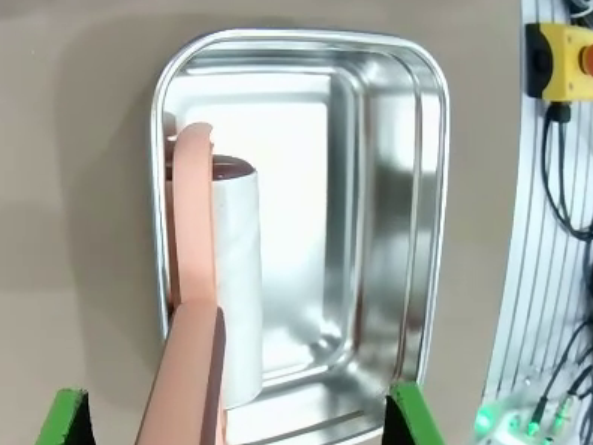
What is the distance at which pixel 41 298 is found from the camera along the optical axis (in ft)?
0.714

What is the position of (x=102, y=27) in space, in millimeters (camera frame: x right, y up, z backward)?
(-78, 81, -205)

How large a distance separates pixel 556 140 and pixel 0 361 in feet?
1.917

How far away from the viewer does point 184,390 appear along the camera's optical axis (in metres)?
0.131

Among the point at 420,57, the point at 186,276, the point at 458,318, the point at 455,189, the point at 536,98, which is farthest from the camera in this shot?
the point at 536,98

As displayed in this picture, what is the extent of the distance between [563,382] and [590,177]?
0.271 metres

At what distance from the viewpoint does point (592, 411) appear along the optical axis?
74.1cm

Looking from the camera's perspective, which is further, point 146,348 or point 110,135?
point 146,348

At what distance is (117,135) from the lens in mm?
218

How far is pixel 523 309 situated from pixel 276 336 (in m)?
0.445

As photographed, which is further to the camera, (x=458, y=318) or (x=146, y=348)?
(x=458, y=318)

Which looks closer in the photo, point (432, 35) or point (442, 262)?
point (432, 35)

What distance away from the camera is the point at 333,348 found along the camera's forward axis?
11.56 inches

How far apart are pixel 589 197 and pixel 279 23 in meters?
0.552

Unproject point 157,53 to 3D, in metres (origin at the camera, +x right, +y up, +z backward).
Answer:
(-0.057, 0.072, -0.218)

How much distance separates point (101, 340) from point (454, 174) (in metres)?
0.214

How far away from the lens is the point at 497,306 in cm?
36.1

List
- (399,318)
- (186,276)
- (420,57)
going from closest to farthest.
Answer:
(186,276) → (420,57) → (399,318)

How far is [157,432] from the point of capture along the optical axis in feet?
0.373

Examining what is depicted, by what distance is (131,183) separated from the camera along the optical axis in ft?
0.741

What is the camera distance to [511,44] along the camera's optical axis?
0.311 metres

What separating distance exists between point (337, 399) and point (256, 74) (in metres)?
0.166

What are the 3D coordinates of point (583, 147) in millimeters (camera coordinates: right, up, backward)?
(355, 94, -605)
